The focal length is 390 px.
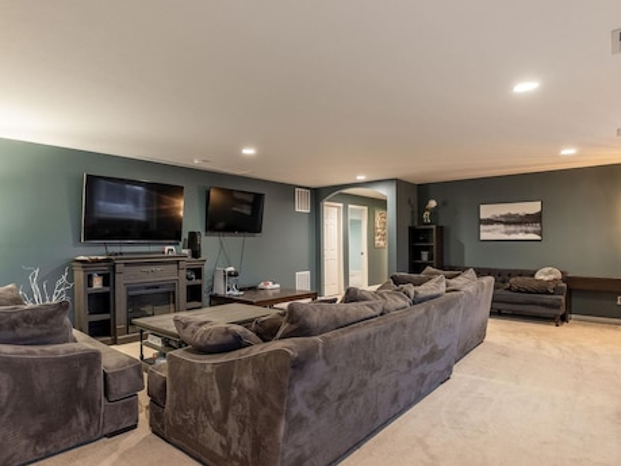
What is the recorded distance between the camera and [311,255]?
26.9 ft

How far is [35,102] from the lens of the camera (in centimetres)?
295

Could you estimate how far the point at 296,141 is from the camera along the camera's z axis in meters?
4.42

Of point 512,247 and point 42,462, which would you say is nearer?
point 42,462

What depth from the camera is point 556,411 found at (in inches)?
118

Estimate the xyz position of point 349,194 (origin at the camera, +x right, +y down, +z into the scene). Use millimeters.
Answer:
(866, -884, 9344)

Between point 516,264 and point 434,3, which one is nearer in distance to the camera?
point 434,3

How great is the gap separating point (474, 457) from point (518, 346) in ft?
9.28

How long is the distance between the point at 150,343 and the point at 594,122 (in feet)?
15.1

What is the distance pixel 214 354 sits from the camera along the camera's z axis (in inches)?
81.5

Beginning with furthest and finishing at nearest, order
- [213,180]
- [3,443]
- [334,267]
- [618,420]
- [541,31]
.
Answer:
[334,267], [213,180], [618,420], [541,31], [3,443]

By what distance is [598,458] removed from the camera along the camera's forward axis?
236cm

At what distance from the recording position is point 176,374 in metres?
2.16

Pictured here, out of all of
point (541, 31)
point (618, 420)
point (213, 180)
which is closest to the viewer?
point (541, 31)

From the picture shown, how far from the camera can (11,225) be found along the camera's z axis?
13.2 ft

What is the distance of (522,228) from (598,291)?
54.1 inches

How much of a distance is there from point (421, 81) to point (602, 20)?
3.24 ft

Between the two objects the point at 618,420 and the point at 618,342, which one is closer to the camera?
the point at 618,420

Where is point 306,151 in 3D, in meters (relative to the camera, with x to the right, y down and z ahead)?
(-0.07, -1.00, 4.89)

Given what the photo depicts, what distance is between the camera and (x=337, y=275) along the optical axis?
30.4 feet

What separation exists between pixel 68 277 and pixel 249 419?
376 cm

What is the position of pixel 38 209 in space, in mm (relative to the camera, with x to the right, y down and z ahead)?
(-3139, -274, 4241)

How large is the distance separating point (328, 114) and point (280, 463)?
276cm
